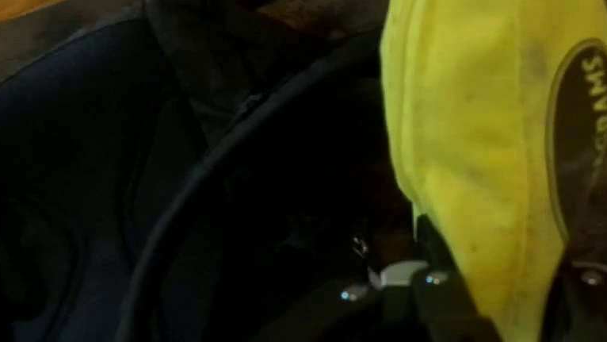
The estimated depth of the bag at (x=89, y=162) from the camera is 0.46 m.
Comparing pixel (x=568, y=329) and pixel (x=230, y=74), the smaller distance from the camera belongs to pixel (x=568, y=329).
Out of pixel (x=407, y=290) and pixel (x=112, y=293), closest to the camera is pixel (x=407, y=290).
From the viewpoint of this photo, pixel (x=436, y=42) is 0.13 m away.
Depth-wise, pixel (x=379, y=142) exceeds pixel (x=558, y=313) by 0.33 m.
